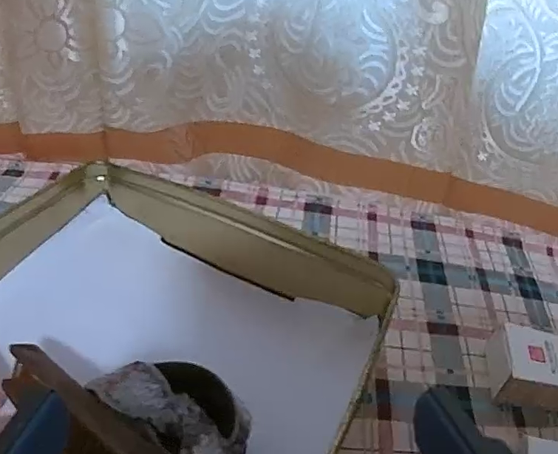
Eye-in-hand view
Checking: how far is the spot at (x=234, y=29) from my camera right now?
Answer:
roughly 315 mm
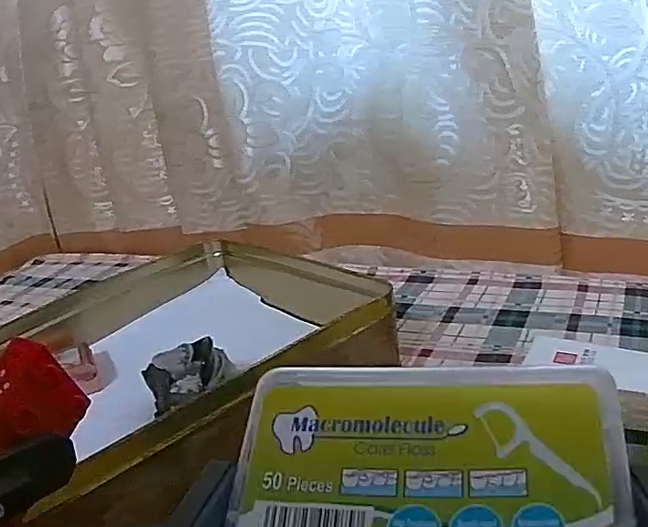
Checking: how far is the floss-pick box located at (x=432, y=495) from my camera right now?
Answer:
roughly 93 mm
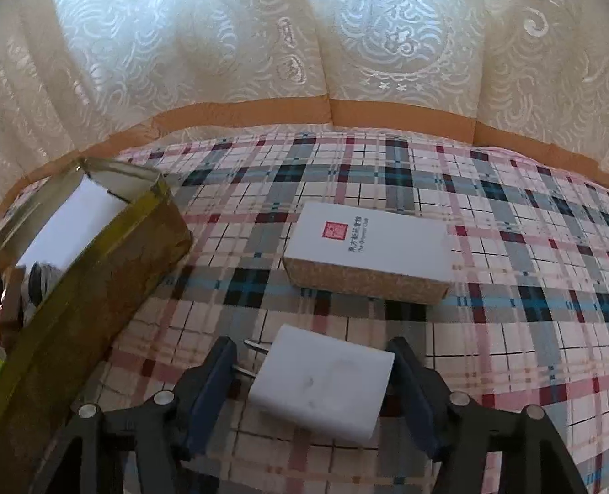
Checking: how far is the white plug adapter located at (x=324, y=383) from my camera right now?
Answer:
roughly 91 mm
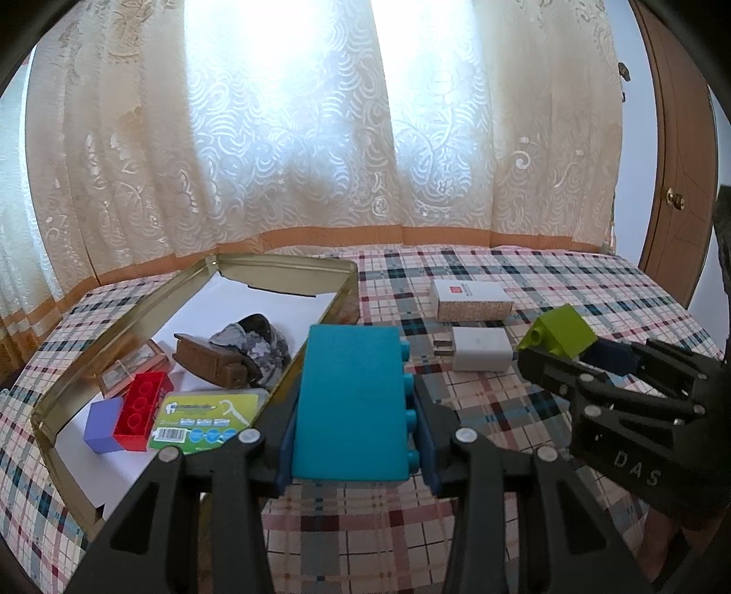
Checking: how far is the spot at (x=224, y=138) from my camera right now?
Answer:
roughly 285 mm
